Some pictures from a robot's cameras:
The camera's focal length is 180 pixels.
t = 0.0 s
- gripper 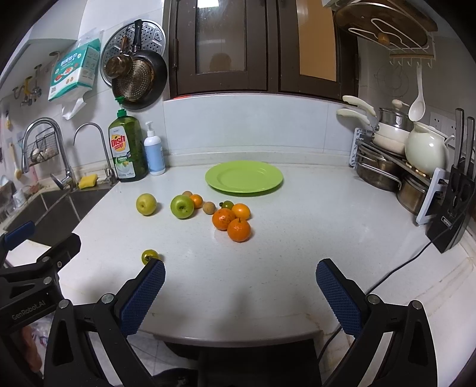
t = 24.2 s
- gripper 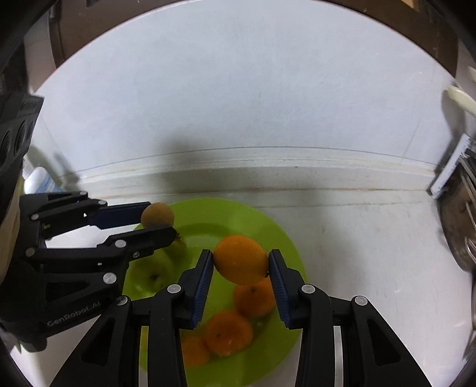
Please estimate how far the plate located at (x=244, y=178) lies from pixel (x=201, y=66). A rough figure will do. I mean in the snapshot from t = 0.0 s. About 47 cm.
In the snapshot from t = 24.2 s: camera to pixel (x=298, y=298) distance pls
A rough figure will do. About 7 cm.
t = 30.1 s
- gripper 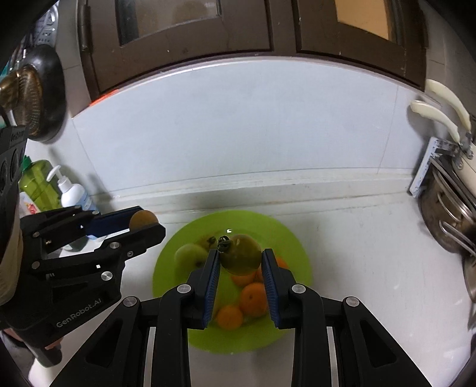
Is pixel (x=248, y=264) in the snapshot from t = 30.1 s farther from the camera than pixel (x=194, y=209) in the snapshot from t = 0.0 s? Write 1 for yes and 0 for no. 0
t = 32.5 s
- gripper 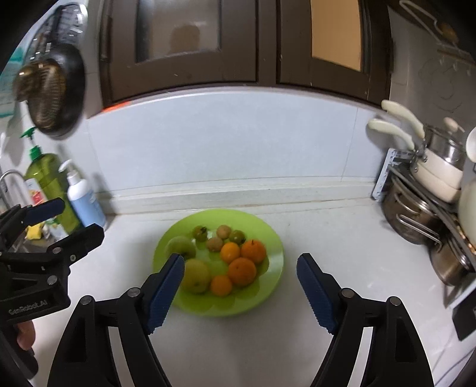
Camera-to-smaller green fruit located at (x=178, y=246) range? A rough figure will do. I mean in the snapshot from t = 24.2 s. About 19 cm.
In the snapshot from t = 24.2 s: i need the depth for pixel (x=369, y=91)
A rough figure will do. About 14 cm.
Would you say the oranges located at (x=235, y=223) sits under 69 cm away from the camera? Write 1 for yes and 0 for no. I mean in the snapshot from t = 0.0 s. 1
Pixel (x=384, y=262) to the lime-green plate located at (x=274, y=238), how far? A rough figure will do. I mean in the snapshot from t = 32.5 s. About 25 cm.
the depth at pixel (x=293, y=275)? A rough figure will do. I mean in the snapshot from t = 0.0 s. About 26 cm.
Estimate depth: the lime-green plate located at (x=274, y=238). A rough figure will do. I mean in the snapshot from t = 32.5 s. About 32 cm.
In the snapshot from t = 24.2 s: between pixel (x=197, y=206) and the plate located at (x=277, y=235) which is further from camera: Pixel (x=197, y=206).
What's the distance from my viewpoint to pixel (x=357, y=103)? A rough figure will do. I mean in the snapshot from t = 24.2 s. About 16 cm.
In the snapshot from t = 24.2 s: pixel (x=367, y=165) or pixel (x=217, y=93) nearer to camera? Pixel (x=217, y=93).
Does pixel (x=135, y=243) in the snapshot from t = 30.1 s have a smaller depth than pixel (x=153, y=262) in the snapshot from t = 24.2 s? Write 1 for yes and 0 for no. 1
